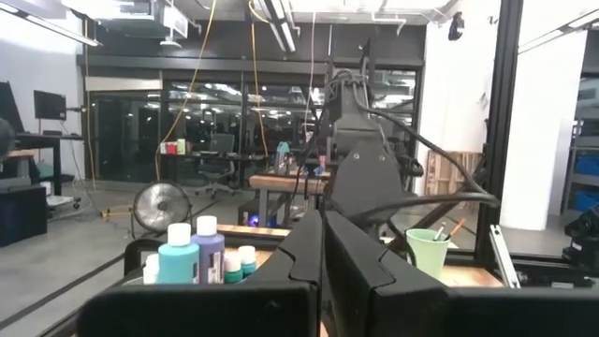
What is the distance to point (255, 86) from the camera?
465.0 centimetres

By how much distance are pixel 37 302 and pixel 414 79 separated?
4952mm

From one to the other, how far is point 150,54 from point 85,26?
91.7 cm

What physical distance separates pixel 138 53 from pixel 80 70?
0.909 meters

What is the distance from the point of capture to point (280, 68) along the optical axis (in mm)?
4609

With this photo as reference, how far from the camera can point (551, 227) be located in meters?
3.775

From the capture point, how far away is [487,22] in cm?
388.9

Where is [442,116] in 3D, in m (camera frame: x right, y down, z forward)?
(2.099, -0.820, 4.512)

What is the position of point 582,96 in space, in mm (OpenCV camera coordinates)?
(3536, -938, 3778)

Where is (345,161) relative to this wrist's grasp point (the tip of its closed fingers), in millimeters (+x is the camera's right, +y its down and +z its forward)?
(31, -28, 175)

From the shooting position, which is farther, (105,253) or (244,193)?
(244,193)

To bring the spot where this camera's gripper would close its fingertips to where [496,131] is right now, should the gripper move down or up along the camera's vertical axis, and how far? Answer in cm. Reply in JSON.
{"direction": "up", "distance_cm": 11.1}

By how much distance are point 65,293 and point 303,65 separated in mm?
3877

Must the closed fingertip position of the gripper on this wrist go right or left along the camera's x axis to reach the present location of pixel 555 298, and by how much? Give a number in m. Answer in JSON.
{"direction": "right", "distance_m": 0.020}

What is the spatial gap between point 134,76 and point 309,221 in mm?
5502

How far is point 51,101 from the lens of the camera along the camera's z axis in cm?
377.0

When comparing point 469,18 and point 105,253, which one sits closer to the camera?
point 105,253

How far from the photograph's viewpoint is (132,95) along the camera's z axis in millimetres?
4725

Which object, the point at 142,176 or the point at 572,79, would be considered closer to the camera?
the point at 572,79

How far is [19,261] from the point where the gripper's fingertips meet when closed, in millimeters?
3309

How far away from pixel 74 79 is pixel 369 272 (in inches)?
228.74

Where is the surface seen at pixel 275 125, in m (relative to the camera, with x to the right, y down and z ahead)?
(-0.404, -0.703, 4.697)

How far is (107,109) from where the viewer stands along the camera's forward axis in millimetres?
4755

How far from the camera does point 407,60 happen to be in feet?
15.150

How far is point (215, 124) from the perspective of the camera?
472.6cm
